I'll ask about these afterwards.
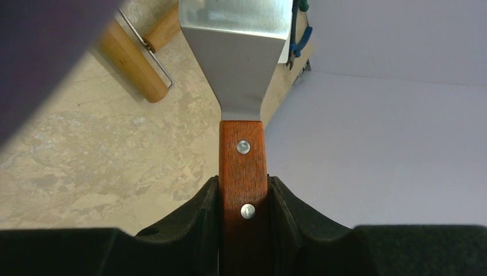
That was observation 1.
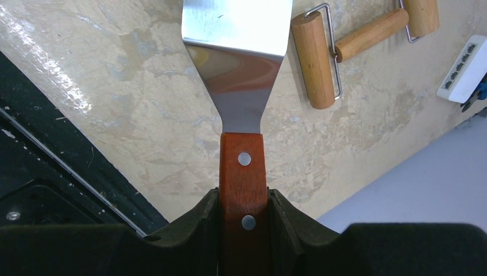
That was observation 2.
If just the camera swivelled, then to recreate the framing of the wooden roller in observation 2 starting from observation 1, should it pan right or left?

left

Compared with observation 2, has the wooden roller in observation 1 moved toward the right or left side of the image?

left

